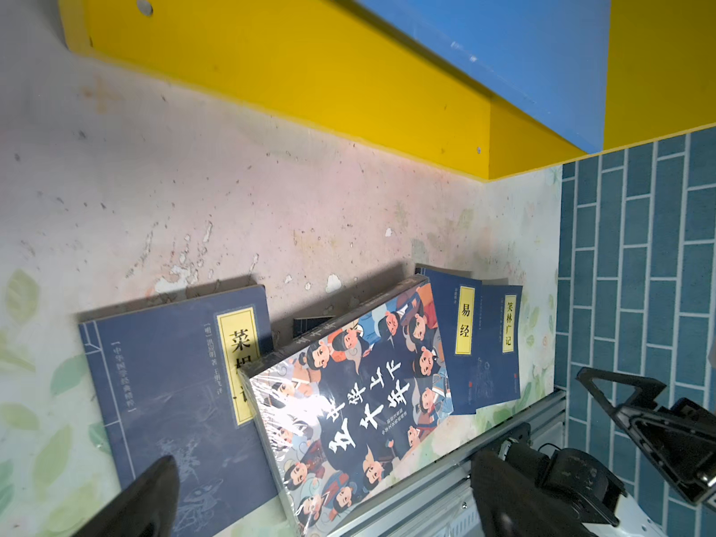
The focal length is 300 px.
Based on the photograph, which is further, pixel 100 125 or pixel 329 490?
pixel 329 490

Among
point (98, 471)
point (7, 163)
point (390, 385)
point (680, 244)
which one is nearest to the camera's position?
point (7, 163)

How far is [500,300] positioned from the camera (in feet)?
1.72

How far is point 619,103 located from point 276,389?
0.47 meters

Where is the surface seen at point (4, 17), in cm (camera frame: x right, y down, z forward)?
(-20.9, -14.0, 16.8)

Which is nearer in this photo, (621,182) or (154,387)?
(154,387)

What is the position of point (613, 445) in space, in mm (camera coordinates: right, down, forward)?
(554, 364, 697)

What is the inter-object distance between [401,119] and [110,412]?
0.39 m

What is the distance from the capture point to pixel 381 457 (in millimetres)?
306

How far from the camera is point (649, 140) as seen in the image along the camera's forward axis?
0.37m

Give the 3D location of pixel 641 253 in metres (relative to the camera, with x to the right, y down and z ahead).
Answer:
(0.564, -0.023, 0.682)

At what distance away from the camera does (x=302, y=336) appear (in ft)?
0.87

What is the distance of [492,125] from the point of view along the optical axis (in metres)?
0.49

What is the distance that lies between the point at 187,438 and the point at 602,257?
84.8cm

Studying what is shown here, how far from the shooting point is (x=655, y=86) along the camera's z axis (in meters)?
0.37

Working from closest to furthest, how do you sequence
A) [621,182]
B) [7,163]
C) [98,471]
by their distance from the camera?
1. [7,163]
2. [98,471]
3. [621,182]

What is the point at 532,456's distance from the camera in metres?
0.51

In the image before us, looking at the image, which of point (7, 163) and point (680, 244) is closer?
point (7, 163)

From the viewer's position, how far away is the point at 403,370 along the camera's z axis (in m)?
0.33

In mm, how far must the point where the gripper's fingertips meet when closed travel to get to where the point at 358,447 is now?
225

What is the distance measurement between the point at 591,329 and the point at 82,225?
0.91 metres

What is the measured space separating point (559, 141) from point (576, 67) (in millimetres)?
103

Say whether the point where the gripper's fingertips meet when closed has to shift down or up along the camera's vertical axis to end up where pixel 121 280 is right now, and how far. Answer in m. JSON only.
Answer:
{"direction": "up", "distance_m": 0.050}

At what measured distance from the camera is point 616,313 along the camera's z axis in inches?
27.76

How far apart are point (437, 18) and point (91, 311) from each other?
284 millimetres

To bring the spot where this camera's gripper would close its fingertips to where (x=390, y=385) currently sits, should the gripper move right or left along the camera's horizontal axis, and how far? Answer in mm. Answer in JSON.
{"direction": "right", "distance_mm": 44}

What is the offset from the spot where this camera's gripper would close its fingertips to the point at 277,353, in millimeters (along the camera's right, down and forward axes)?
(-58, 10, 155)
